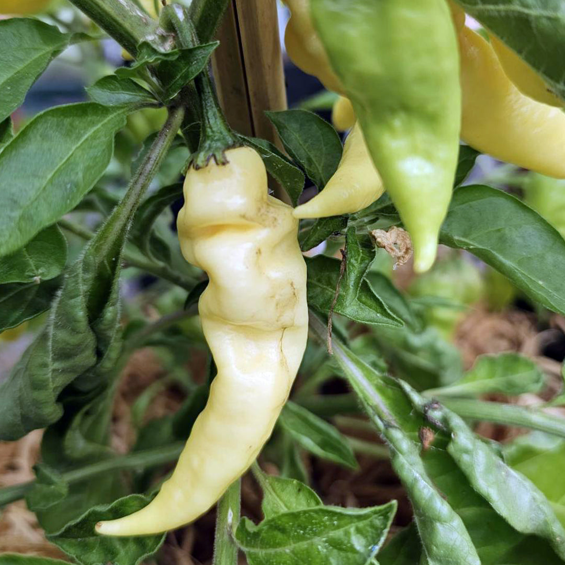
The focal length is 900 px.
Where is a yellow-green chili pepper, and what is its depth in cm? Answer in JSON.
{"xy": [234, 334], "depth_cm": 21.9}
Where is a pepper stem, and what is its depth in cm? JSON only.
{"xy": [211, 127], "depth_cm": 21.6}
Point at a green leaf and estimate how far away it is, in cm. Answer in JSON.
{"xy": [497, 376], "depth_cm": 31.7}
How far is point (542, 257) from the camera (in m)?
0.234
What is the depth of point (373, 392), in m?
0.251
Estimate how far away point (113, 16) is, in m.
0.216
